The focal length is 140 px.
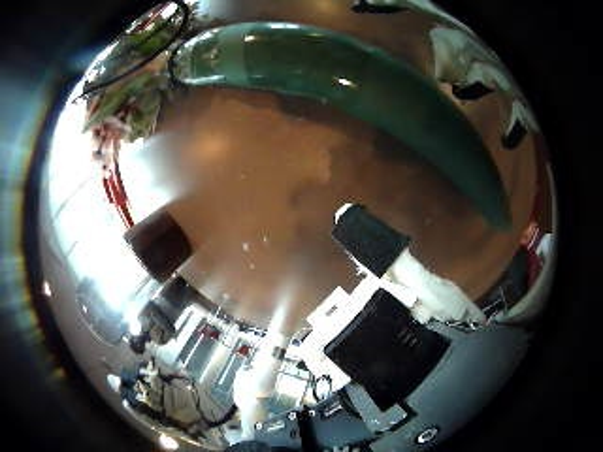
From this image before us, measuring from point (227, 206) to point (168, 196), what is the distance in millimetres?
130

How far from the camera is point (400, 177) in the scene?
0.07m

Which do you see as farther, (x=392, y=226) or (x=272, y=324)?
(x=272, y=324)

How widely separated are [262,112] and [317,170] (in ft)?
0.18

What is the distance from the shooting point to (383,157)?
72 millimetres

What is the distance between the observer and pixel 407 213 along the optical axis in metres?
0.08

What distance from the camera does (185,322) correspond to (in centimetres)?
321.8

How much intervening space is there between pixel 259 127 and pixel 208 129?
5.2 centimetres

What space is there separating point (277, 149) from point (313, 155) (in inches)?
0.98

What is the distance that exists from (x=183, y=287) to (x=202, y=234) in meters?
1.65

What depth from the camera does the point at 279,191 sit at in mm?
107

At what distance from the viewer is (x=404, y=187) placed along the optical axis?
7.6cm

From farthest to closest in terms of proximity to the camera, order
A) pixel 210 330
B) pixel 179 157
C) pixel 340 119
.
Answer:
1. pixel 210 330
2. pixel 179 157
3. pixel 340 119

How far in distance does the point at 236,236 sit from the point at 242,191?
62 mm

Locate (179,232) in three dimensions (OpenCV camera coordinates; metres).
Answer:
(-0.205, 0.017, 0.206)

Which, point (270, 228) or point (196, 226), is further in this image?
point (196, 226)

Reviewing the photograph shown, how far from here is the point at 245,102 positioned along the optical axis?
0.247 feet

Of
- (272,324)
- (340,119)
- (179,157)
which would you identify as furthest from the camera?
(272,324)

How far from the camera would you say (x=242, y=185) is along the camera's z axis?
4.52 inches

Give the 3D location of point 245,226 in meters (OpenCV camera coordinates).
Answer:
(-0.052, 0.004, 0.143)

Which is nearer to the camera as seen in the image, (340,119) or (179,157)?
(340,119)

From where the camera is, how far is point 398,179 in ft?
0.25

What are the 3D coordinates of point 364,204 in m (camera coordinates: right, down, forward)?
(0.047, -0.013, 0.092)
